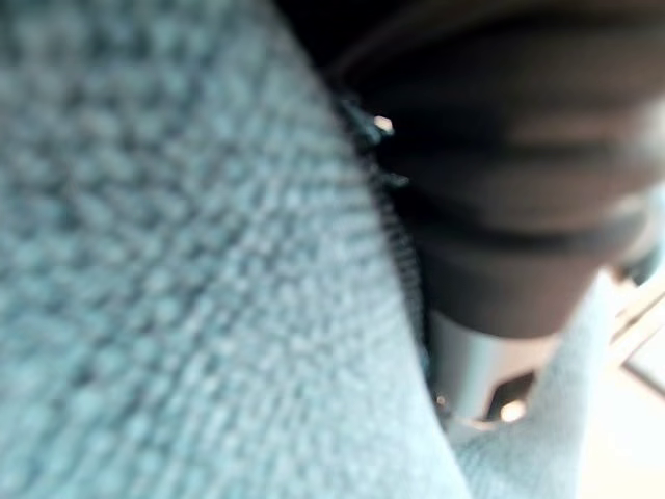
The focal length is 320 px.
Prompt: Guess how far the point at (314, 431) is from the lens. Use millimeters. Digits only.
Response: 69

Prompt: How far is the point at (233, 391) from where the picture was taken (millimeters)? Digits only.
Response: 60

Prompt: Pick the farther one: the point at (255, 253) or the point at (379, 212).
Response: point at (379, 212)

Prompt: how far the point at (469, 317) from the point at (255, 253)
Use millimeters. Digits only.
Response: 48

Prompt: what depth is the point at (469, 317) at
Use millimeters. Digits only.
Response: 72

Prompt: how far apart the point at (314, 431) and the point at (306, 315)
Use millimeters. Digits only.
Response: 24

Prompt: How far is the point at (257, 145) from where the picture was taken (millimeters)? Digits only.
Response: 62

